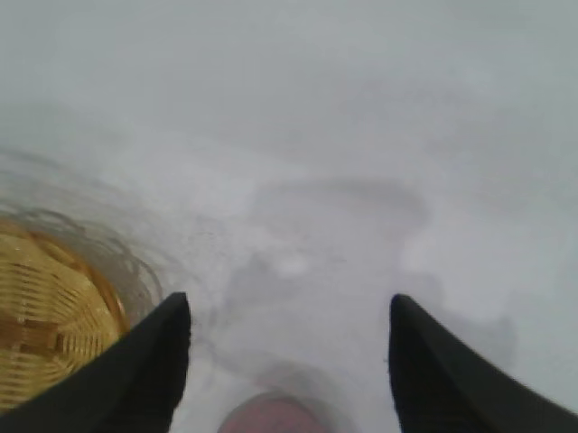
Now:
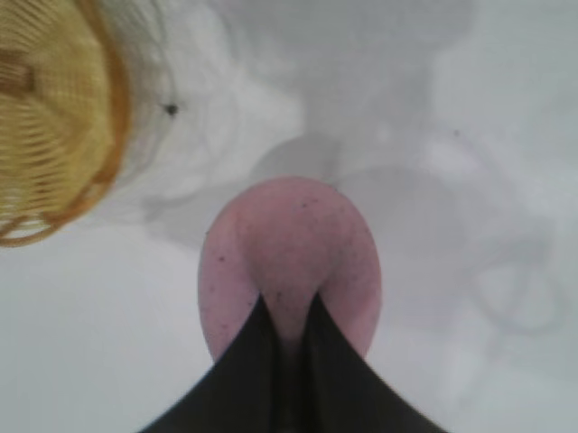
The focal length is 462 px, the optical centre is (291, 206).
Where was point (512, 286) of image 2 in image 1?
out of view
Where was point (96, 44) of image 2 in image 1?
[111, 316]
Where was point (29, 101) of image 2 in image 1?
[54, 359]
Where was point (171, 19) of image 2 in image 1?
[167, 289]
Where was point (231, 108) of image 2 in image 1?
[212, 351]
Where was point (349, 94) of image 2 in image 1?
[302, 334]
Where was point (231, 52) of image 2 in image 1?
[212, 309]
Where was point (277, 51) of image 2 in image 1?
[246, 306]
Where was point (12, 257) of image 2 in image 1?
out of view
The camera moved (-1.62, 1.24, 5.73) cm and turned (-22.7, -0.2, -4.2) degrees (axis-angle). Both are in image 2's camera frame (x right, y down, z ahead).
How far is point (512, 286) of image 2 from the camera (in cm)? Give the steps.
Same point in image 1: out of view, so can't triangulate
Depth by eye: about 18.3 cm
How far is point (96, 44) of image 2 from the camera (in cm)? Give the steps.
Same point in image 1: (111, 316)
Lens distortion: small
With the camera's turn undone = (111, 316) rotated by (22.7, 0.2, 4.2) degrees = (114, 117)
Shift in y = 117 - 44 = 73 px
Pixels from centre = 117 - 206 = -89 px
Depth = (focal length * move down - pixels from centre * move ahead) / shift = (462 * 1.24 - (-89) * 5.73) / 73 = (572.88 - (-509.97)) / 73 = 1082.85 / 73 = 14.8 cm
